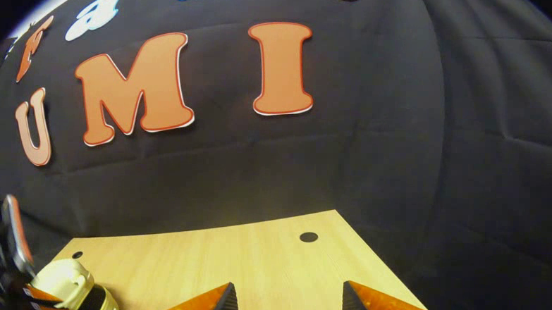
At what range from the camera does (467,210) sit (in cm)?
47.3

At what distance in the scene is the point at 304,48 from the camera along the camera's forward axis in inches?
21.90

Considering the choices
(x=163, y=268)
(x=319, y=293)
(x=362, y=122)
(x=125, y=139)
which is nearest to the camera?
(x=319, y=293)

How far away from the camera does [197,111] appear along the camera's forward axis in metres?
0.558

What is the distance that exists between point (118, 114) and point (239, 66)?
13.99 inches

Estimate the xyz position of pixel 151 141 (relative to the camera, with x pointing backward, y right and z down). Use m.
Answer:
(-0.554, -0.341, -0.052)

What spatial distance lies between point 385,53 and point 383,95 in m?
0.160

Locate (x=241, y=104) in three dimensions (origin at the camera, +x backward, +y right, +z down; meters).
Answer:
(-0.576, -0.090, -0.152)

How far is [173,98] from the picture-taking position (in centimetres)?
53.0

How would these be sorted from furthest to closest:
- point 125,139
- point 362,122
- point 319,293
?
point 362,122 > point 125,139 > point 319,293

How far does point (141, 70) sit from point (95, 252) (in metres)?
0.678

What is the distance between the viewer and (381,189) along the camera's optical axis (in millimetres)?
701

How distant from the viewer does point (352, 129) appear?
65.7cm

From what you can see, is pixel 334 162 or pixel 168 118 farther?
pixel 334 162

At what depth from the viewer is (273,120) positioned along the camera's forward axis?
0.607m

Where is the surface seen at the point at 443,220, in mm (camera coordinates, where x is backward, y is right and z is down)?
(-544, 531, 211)

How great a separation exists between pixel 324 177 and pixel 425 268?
55.1 centimetres

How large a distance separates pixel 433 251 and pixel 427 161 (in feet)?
1.187

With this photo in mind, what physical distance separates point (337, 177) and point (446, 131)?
0.389 metres

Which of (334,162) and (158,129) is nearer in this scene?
(158,129)

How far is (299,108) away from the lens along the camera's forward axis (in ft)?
2.002

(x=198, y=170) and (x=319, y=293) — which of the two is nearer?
(x=319, y=293)

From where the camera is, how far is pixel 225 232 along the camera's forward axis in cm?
64.4
